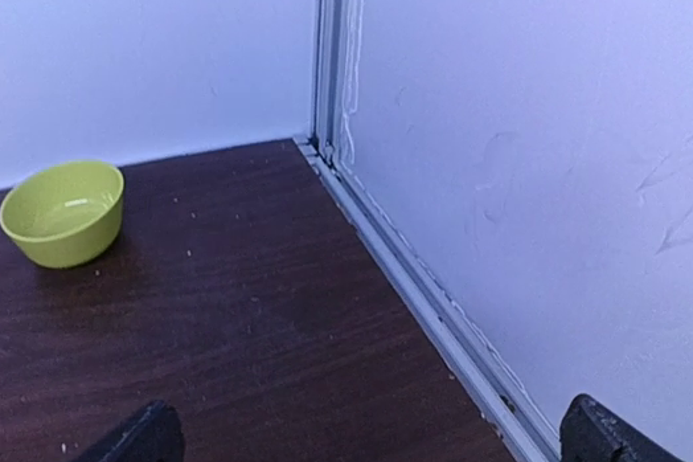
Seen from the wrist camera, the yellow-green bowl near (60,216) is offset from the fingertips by 27.2 cm left.
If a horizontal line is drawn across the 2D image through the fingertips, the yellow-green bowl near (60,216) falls above it.
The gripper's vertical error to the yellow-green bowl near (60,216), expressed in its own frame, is 7.0 cm down.
